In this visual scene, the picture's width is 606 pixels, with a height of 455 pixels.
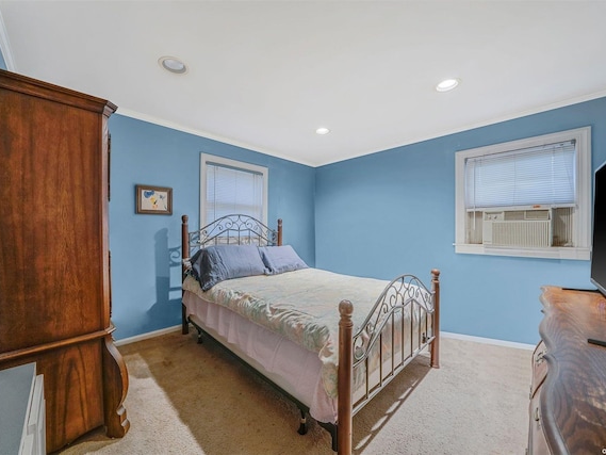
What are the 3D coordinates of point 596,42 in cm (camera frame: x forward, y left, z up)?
(164, -191, 121)

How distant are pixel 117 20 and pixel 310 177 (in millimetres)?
3416

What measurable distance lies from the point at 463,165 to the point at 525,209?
77 centimetres

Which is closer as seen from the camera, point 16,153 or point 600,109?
point 16,153

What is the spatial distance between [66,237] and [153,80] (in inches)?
58.8

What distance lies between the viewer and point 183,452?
140cm

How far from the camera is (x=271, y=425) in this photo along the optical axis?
1.60 m

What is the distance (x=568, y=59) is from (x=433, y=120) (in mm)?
1095

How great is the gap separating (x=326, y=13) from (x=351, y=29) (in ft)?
0.67

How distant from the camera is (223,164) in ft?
11.3

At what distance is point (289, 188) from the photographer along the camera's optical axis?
427 centimetres

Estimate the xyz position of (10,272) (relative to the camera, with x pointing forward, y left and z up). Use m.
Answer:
(1.16, 1.40, -0.21)

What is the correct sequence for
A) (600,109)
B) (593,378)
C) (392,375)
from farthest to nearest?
(600,109), (392,375), (593,378)

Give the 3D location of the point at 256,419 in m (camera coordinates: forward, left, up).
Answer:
(1.65, 0.31, -1.28)

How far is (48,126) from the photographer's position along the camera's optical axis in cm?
127

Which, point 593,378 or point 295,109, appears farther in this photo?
point 295,109

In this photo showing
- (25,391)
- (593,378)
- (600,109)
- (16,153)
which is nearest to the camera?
(593,378)

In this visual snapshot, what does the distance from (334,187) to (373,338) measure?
3146 mm

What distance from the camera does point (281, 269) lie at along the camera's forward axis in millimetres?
3051

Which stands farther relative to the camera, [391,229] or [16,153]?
[391,229]

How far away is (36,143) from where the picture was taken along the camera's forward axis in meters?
1.24

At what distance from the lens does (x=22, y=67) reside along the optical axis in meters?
1.87

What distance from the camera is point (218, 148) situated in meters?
3.39
